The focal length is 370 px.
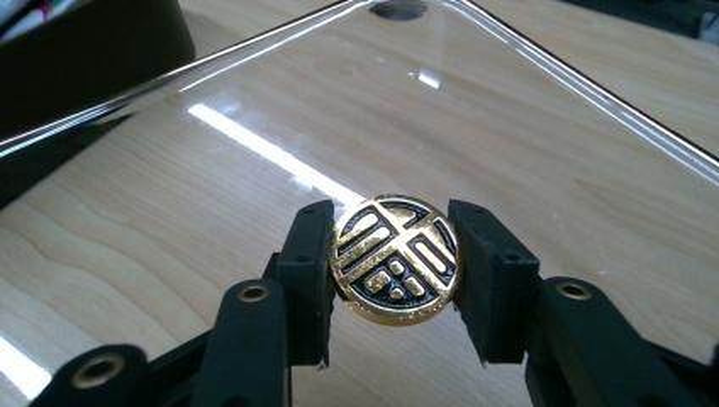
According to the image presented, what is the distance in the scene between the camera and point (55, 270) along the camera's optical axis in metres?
0.166

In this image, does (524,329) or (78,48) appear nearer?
(524,329)

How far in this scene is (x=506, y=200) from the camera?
195 mm

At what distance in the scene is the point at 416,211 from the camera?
9.5 cm

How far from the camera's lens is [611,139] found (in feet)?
0.728

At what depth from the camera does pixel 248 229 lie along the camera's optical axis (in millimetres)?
181

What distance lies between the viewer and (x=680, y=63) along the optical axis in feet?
0.877

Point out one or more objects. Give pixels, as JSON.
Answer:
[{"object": "clear lid", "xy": [509, 128]}]

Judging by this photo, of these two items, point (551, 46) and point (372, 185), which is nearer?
point (372, 185)

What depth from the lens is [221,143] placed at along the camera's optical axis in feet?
0.696

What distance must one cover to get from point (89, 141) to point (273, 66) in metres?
0.120

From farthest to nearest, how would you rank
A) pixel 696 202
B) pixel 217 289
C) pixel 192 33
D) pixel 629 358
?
pixel 192 33
pixel 696 202
pixel 217 289
pixel 629 358

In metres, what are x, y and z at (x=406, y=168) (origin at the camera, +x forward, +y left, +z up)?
(0.205, -0.026, 0.019)

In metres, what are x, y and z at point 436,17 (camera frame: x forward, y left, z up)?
(0.293, -0.062, 0.148)

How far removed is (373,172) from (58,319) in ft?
0.519

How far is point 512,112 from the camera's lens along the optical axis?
9.17 inches

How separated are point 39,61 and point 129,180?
6.5 cm
